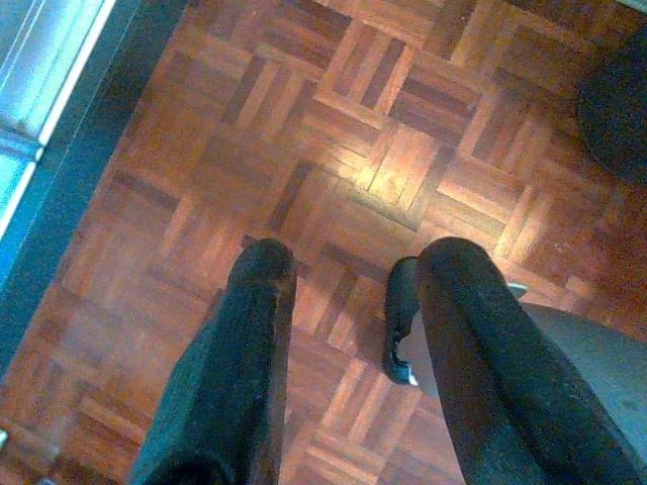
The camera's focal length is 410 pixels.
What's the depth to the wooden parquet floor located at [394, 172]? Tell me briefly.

63.5 centimetres or so.

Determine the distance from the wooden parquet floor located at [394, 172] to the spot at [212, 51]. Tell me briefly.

Roughly 34.7 centimetres.

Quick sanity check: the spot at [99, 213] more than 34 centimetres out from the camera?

Yep.

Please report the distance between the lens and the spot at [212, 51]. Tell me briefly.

The spot at [212, 51] sits about 65.3 centimetres away.

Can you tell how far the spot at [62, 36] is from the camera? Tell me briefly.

Looks like 53.5 centimetres.

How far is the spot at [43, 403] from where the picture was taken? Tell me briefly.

Around 66.2 centimetres.

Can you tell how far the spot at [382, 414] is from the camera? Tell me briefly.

Roughly 62.4 centimetres from the viewpoint.

